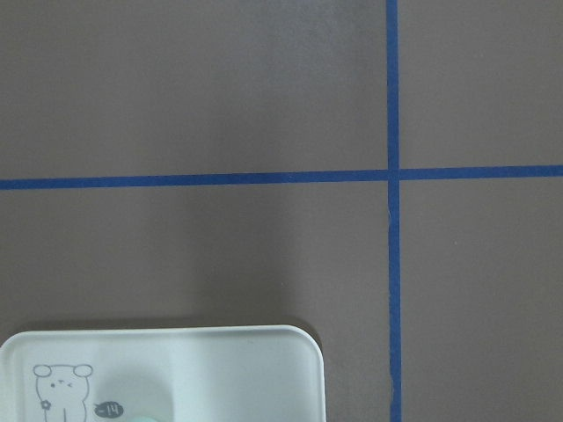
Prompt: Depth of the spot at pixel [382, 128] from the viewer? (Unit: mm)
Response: 367 mm

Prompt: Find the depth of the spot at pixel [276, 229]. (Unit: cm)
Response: 37.6 cm

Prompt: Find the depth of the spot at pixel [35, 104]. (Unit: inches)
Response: 15.4 in

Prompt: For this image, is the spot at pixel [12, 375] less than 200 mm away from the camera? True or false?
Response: false

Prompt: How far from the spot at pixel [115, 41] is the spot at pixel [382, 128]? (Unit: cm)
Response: 26.4 cm

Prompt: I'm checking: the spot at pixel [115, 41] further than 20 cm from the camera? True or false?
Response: true

